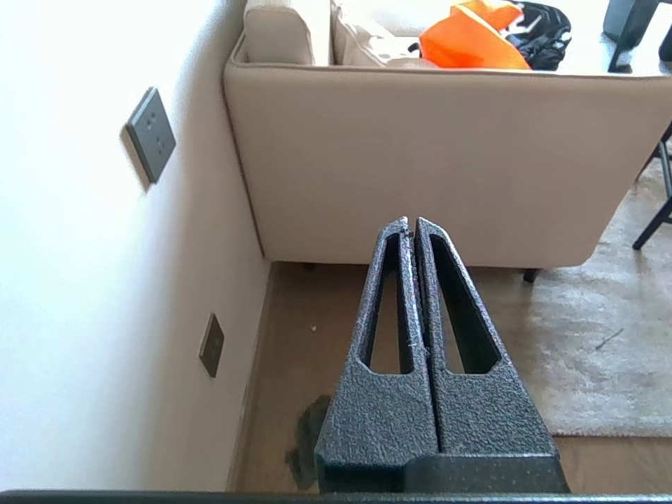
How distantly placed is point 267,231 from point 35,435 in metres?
0.75

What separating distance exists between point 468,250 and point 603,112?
0.43 m

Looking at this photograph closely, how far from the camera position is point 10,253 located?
0.35 m

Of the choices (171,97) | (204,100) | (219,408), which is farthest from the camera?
(219,408)

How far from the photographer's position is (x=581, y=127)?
0.83 meters

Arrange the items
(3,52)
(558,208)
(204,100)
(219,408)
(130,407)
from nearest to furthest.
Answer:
1. (3,52)
2. (130,407)
3. (204,100)
4. (219,408)
5. (558,208)

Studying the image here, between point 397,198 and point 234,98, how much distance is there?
1.265ft

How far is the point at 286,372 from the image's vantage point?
3.760 feet

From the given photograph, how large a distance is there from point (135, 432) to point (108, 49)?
1.359 ft

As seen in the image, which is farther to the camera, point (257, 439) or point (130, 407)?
point (257, 439)

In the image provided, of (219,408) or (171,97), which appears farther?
(219,408)

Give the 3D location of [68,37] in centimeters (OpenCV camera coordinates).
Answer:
(-22.5, -18.1, 40.6)

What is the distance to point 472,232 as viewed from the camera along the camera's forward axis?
1.06 m

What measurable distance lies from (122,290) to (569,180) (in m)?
0.85

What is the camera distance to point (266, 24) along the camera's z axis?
780 mm

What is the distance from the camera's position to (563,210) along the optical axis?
989 mm

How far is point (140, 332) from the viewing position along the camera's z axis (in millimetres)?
547

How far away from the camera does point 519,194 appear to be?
0.96 meters

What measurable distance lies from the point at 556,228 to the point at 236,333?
0.76 metres

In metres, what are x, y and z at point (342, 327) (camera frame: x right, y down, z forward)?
(0.019, 0.203, 1.221)

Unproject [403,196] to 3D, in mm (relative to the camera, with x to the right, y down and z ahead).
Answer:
(147, -120, 987)

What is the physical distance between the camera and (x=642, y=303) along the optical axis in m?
1.22

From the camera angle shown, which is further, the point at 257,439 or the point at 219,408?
the point at 257,439
